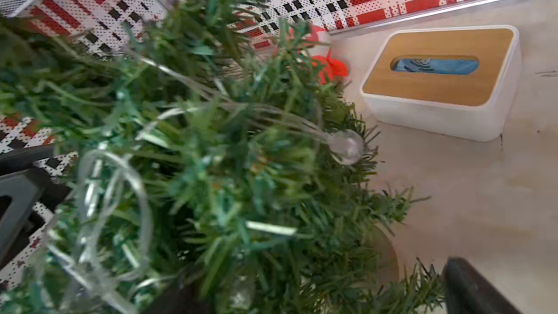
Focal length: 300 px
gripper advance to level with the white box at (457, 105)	24.5 cm.
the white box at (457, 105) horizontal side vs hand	Right.
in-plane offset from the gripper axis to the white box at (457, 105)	Right 14.9 cm, then down 5.1 cm.
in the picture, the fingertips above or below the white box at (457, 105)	Below.
